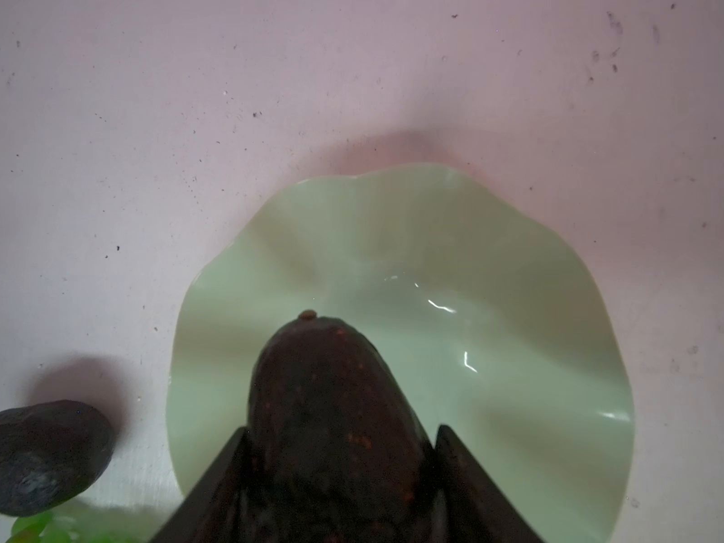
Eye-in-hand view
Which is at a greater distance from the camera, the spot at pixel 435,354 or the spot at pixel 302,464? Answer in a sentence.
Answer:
In terms of distance to the camera, between the spot at pixel 435,354 and the spot at pixel 302,464 the larger belongs to the spot at pixel 435,354.
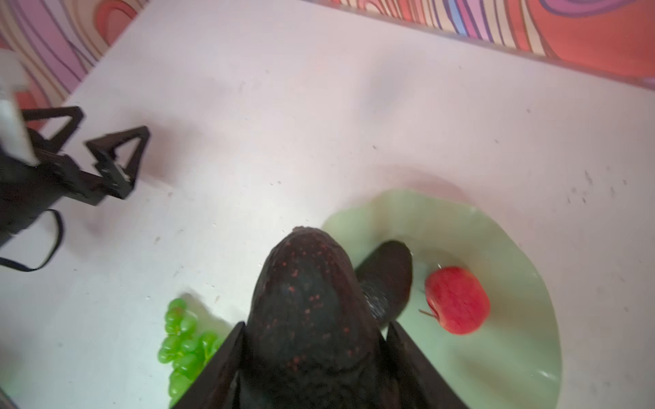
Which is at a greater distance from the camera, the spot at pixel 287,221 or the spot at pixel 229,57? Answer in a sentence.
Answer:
In terms of distance to the camera, between the spot at pixel 287,221 and the spot at pixel 229,57 the larger belongs to the spot at pixel 229,57.
